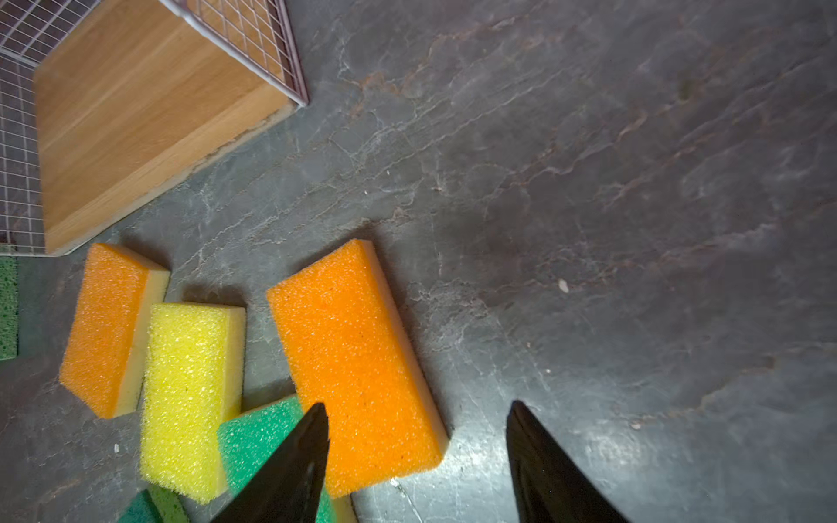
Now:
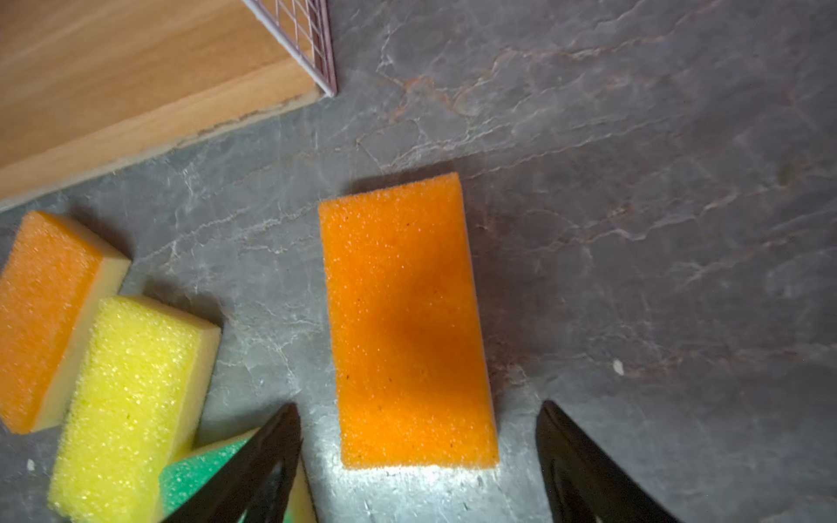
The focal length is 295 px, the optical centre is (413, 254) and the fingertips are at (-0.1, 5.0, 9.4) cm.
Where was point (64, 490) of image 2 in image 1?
[151, 463]
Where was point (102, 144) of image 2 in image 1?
[137, 182]
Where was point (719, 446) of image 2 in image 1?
[658, 339]
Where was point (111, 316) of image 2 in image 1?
[161, 317]
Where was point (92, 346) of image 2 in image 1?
[151, 344]
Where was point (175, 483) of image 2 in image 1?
[229, 436]
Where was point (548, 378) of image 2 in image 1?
[505, 306]
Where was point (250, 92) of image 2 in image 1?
[240, 116]
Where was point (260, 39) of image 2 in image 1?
[242, 71]
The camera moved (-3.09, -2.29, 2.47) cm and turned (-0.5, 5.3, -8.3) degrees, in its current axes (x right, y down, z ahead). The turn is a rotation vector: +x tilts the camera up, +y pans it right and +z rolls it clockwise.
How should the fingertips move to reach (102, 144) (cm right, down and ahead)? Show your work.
Same point in image 1: (137, 182)
Lens distortion: small, but non-square pixels can throw off triangulation
Depth by eye ≈ 18.7 cm
Right of the camera ≈ -19.9 cm
Down from the camera ≈ -6.5 cm
From the fingertips = (right, down, depth) − fingertips = (-19.9, -6.5, 18.7) − (-0.1, 5.0, 9.4) = (-19.8, -11.5, 9.3) cm
Would the fingertips close on that exact spot? no
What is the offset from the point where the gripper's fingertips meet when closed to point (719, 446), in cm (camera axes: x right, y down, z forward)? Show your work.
Same point in image 1: (658, 339)
Lens distortion: small
Without the rotation = (658, 339) rotated by (0.5, -5.3, 8.3) degrees = (601, 361)
Parallax in x = 601 − 719 = -118 px
Pixels from centre = 601 − 413 = 188 px
Depth = (focal length × move right − pixels from centre × move ahead) ÷ parallax = (295 × (-3.09) − 188 × 2.47) ÷ (-118) = (-911.55 − 464.36) ÷ (-118) = -1375.91 ÷ (-118) = 11.7 cm
Right of the camera ≈ 12.2 cm
Down from the camera ≈ 7.2 cm
From the fingertips = (right, down, depth) − fingertips = (12.2, 7.2, 11.7) − (-0.1, 5.0, 9.4) = (12.3, 2.2, 2.3) cm
Would the fingertips close on that exact spot? no
